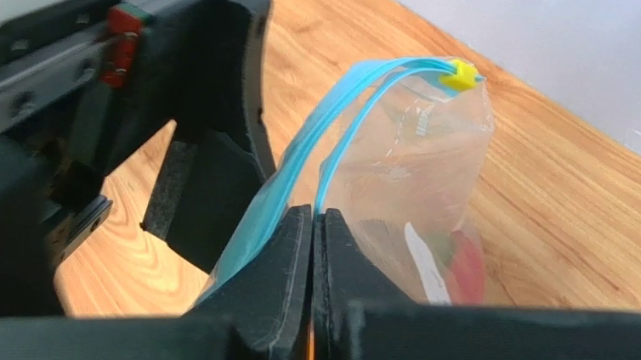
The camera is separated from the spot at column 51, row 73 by 11.9 centimeters.
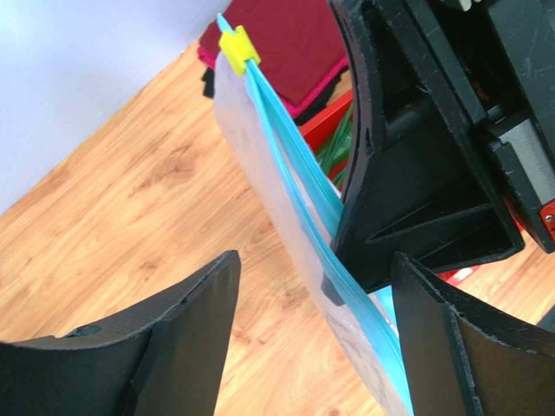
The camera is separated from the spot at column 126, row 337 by 6.7 centimeters.
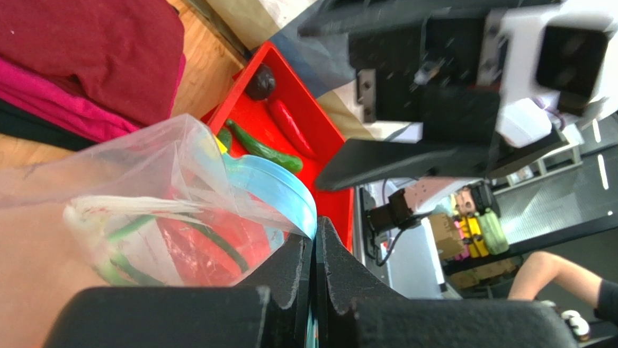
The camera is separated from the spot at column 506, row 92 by 21.6 centimeters.
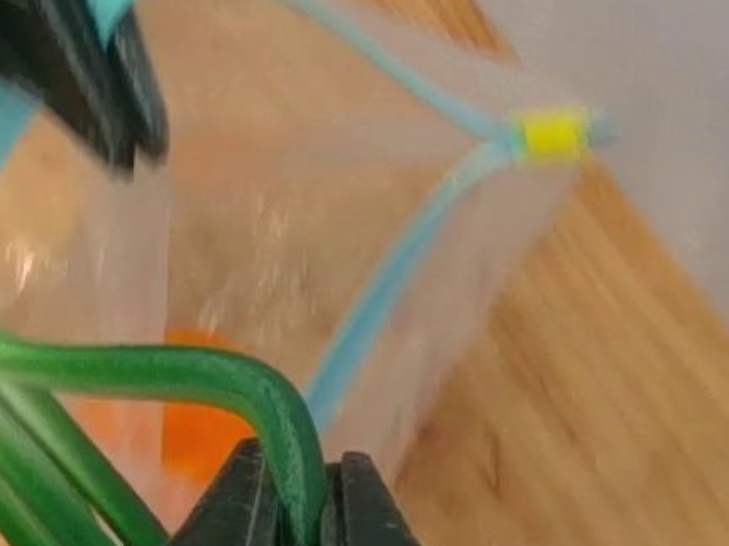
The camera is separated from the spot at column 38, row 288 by 48.4 centimeters.
